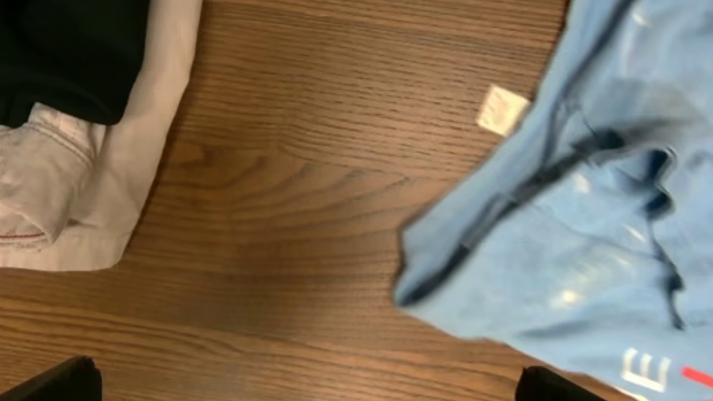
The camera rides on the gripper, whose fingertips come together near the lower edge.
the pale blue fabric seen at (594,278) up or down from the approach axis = down
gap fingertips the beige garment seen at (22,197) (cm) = 15
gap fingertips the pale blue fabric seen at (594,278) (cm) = 27
